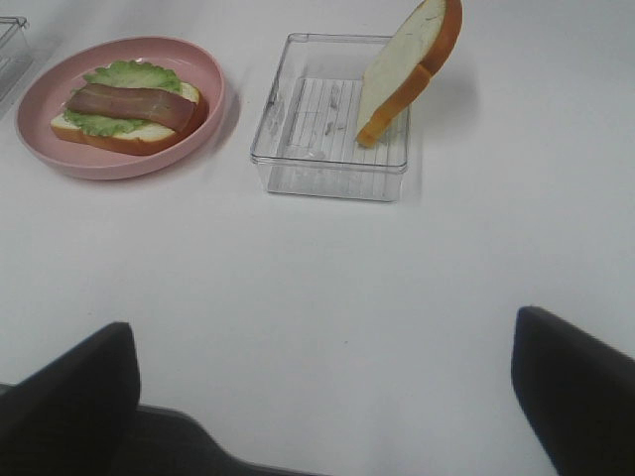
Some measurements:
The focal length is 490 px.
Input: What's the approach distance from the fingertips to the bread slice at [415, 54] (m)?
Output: approximately 0.337 m
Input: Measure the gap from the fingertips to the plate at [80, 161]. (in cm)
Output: approximately 43.3 cm
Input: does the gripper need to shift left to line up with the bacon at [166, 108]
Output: yes
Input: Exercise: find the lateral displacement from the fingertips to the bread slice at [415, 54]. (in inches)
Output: 3.5 in to the right
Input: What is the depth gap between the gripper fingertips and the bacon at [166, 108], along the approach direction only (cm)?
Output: approximately 38.0 cm
